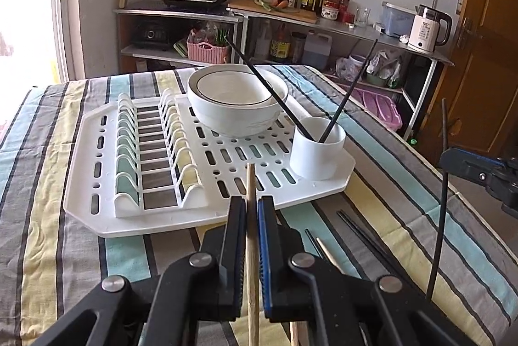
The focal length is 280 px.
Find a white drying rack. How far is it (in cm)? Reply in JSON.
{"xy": [110, 215], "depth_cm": 27.8}
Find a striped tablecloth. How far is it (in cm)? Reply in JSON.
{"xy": [27, 247], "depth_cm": 22.2}
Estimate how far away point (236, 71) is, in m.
0.480
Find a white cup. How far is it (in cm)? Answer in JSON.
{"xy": [318, 149], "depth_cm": 34.6}
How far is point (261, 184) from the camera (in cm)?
36.3
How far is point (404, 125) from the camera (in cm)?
147.6
